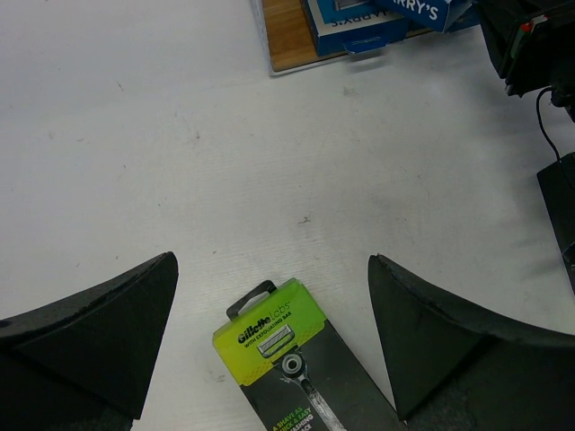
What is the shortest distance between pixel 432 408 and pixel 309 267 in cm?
29.6

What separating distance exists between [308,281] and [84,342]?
0.307 metres

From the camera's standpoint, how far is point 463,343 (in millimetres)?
71

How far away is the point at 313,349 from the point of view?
1.014 ft

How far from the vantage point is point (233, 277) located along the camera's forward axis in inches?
15.15

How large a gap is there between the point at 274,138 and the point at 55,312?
36.5 cm

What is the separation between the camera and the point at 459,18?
413mm

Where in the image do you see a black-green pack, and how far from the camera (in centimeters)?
[269, 334], 31.6 centimeters

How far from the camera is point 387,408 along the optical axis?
29.2cm

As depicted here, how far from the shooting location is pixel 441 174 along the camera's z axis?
40.0 cm

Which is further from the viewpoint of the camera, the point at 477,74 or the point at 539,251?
the point at 477,74

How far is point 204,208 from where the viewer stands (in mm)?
408

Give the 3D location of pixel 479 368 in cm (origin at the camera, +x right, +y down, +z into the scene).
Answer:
(3.6, 2.8, 6.5)

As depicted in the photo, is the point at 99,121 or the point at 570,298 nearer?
the point at 570,298

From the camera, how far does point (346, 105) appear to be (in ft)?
1.413

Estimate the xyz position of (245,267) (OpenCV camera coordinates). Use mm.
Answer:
(-43, 52, 387)

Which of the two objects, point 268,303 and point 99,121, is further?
point 99,121

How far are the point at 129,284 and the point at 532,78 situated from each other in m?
0.364
